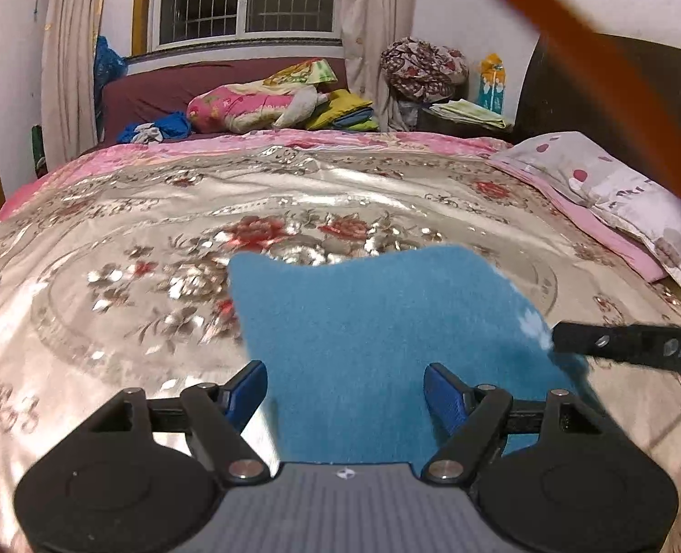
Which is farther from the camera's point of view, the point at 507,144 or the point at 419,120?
the point at 419,120

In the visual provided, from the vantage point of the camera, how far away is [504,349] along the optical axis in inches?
7.20

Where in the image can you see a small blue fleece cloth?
[365,319]

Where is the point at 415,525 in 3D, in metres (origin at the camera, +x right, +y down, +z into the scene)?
(0.012, 0.040, 0.044)

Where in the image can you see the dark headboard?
(563, 98)

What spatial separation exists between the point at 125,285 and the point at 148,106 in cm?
195.9

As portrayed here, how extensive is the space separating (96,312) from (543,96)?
5.128ft

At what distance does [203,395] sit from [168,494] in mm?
46

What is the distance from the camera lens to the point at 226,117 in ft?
4.76

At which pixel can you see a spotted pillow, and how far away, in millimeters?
[616, 196], 538 millimeters

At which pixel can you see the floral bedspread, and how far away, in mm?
(160,228), 446 mm

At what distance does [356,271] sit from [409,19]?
7.771 feet

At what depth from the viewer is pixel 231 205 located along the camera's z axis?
52.4 centimetres

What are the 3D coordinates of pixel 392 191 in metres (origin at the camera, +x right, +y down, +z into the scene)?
(0.096, -0.159, 0.618)

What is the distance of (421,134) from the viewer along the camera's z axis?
1.18 meters

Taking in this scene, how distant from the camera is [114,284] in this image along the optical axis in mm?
327

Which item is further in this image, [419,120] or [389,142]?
[419,120]

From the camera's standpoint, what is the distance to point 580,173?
640 millimetres

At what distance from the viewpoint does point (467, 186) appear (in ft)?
2.35

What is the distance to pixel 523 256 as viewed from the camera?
45.7 centimetres

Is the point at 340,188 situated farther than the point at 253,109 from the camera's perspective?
No
